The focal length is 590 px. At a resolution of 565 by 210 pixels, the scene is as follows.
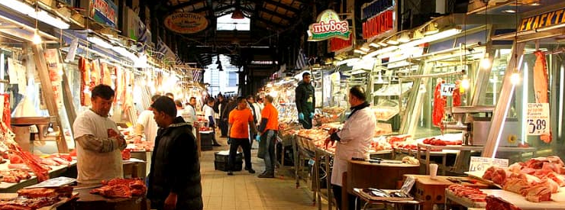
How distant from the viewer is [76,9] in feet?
24.9

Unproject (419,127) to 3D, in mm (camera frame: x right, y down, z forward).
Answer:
(2604, 435, 11203)

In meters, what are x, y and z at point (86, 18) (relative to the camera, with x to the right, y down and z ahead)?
(-2.62, -1.16, 7.94)

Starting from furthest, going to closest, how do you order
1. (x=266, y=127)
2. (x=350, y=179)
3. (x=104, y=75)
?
(x=266, y=127), (x=104, y=75), (x=350, y=179)

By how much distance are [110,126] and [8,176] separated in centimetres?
110

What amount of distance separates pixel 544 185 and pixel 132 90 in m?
9.01

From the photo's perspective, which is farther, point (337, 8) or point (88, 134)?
point (337, 8)

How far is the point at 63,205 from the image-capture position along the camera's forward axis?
4.58 meters

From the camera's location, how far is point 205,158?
1822 cm

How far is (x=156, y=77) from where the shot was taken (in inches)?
584

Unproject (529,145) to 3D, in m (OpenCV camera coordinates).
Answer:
(3.23, 0.53, 7.69)

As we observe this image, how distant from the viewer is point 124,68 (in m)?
11.9

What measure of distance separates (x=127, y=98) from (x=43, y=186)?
6.80m

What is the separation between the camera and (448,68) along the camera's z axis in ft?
33.7

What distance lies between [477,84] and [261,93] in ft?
90.8

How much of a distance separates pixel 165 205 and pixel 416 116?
21.9ft

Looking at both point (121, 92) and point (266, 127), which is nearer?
point (121, 92)

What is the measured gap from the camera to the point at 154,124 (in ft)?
34.7

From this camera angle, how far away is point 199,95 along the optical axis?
33.1 m

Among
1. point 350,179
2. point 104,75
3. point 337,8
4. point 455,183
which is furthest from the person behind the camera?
point 337,8

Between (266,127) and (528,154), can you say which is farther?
(266,127)

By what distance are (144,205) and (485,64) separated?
15.7 feet

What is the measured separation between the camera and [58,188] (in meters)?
4.75
